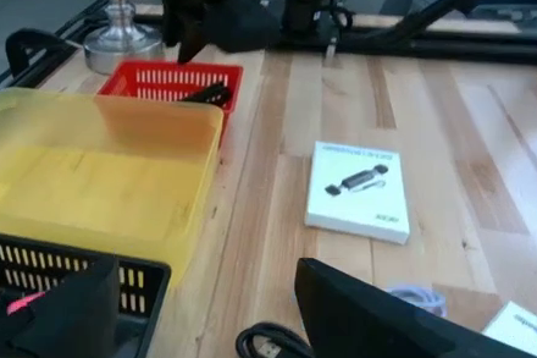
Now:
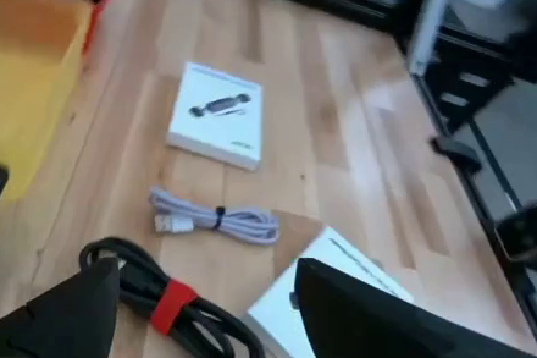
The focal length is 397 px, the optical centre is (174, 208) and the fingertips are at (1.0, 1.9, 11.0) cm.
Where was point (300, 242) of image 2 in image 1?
[475, 320]
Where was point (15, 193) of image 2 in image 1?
[172, 285]
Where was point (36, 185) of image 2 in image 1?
[189, 276]
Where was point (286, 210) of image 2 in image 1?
[450, 285]
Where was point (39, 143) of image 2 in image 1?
[190, 239]
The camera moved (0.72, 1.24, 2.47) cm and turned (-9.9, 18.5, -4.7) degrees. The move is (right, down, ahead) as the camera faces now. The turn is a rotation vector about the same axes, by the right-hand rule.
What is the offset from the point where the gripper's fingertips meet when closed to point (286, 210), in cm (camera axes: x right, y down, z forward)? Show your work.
In image 1: (450, 285)
Lens distortion: small
Without the rotation = (450, 285) rotated by (9.9, -18.5, 4.7) degrees = (284, 223)
Disparity in y = 223 - 210 = 13 px
Pixels from centre = 223 - 208 = 15 px
Depth = (focal length · move down - pixels from centre · move ahead) / disparity = (397 · 1.24 - 15 · 2.47) / 13 = (492.28 - 37.05) / 13 = 455.23 / 13 = 35.0 cm
Right of the camera = (x - centre x) · depth / focal length = (286 - 174) · 35.0 / 397 = 9.9 cm
Down from the camera = (y - centre y) · depth / focal length = (210 - 208) · 35.0 / 397 = 0.2 cm
From the fingertips = (right, down, depth) - fingertips = (9.9, 0.2, 35.0) - (1.0, 1.9, 11.0) = (8.9, -1.7, 24.0) cm
Between the fingers? no
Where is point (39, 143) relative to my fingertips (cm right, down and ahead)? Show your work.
In image 1: (190, 239)
Lens distortion: small
Without the rotation = (190, 239) rotated by (9.9, -18.5, 4.7) degrees = (59, 165)
Disparity in y = 165 - 143 = 22 px
Pixels from centre = 165 - 208 = -43 px
Depth = (focal length · move down - pixels from centre · move ahead) / disparity = (397 · 1.24 - (-43) · 2.47) / 22 = (492.28 - (-106.21)) / 22 = 598.49 / 22 = 27.2 cm
Right of the camera = (x - centre x) · depth / focal length = (39 - 174) · 27.2 / 397 = -9.2 cm
Down from the camera = (y - centre y) · depth / focal length = (143 - 208) · 27.2 / 397 = -4.5 cm
From the fingertips = (right, down, depth) - fingertips = (-9.2, -4.5, 27.2) - (1.0, 1.9, 11.0) = (-10.2, -6.4, 16.2) cm
Between the fingers? no
